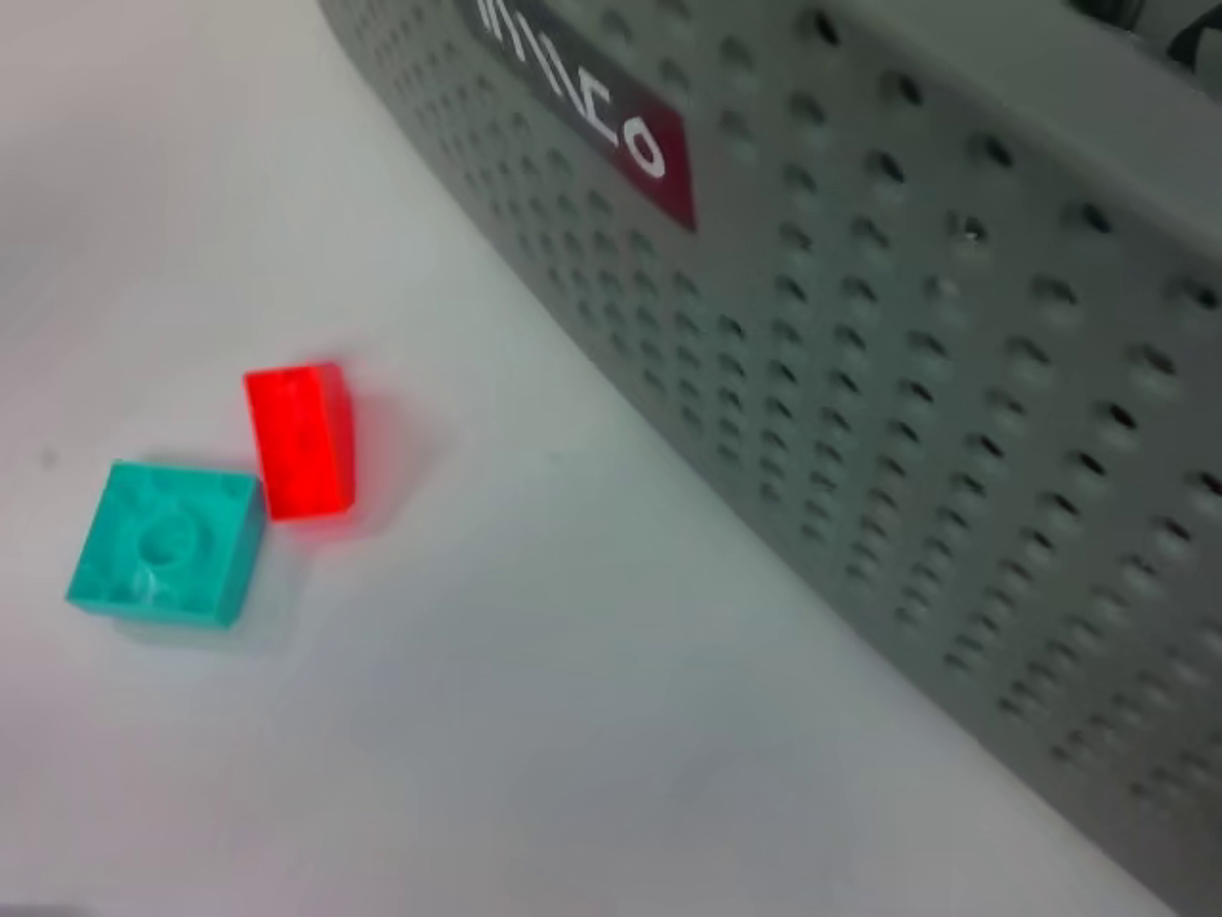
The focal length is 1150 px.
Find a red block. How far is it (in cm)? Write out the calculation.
Position in the image: (298, 402)
Edge pixels: (294, 368), (315, 515)
Apparent size = sqrt((315 - 294)^2 + (515 - 368)^2) = 148 px
Physical size: about 3.0 cm
Distance = focal length * physical size / apparent size = 1150 * 3.0 / 148 = 23.3 cm
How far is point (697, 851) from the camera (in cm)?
21.0
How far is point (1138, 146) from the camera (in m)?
0.079
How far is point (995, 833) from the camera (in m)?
0.207
